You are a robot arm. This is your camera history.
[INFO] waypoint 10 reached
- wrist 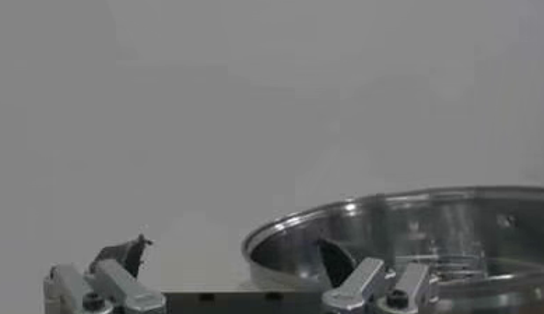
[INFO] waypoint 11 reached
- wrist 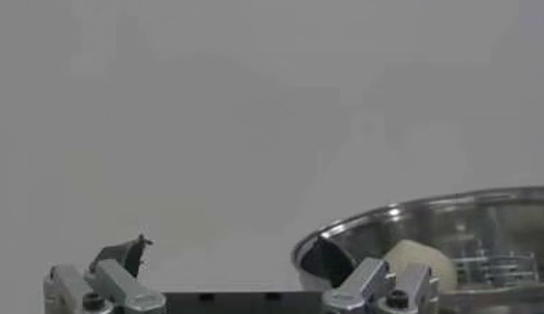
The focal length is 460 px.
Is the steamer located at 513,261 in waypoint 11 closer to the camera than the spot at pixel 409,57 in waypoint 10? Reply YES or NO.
YES
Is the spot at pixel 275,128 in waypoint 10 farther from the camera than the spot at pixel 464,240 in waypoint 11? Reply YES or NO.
YES
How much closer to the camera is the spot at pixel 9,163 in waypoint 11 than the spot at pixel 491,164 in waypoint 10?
189 millimeters
